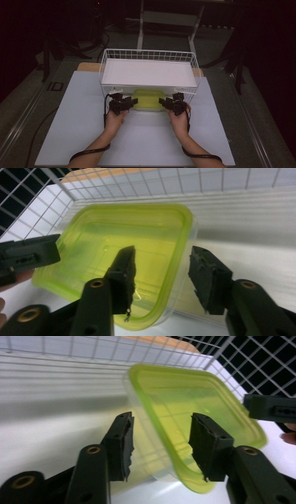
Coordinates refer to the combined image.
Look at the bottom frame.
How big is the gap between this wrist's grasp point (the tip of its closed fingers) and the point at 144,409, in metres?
0.02

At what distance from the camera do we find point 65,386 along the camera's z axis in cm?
14.9

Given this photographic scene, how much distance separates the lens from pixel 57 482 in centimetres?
6.0

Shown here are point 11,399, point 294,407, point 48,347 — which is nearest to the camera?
point 11,399

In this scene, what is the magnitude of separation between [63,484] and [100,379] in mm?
140

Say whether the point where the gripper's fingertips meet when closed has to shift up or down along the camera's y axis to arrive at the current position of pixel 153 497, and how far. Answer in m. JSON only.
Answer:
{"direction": "down", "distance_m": 0.064}

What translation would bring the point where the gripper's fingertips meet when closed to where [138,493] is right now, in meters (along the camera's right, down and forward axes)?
(-0.019, 0.058, 0.022)

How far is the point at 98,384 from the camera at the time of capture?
0.563ft

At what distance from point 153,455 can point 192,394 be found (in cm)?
9.1

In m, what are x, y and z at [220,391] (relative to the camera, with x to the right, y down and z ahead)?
(0.097, -0.038, 0.203)

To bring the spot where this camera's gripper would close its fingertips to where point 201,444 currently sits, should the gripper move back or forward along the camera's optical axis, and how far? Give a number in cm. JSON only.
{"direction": "back", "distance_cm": 2.6}

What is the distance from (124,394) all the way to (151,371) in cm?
4.6

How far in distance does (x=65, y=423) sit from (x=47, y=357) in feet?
0.28

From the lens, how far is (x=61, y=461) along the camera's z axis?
0.363 feet

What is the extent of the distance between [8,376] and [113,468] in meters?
0.13

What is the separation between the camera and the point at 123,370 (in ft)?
0.69

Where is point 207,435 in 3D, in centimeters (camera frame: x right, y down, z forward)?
(3.2, 0.8, 8.1)

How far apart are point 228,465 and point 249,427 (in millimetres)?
134

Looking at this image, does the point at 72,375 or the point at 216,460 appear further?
the point at 72,375

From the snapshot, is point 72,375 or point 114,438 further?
point 72,375

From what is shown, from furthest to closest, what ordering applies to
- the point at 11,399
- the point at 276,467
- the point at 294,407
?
the point at 276,467 → the point at 294,407 → the point at 11,399

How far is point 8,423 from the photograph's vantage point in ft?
0.36

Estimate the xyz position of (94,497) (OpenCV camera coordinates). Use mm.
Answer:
(-16, 23, 45)

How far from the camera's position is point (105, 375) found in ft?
0.61

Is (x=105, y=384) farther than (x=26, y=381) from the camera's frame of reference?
Yes

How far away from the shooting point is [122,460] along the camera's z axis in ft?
0.25

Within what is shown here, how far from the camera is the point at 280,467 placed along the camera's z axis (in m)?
0.28
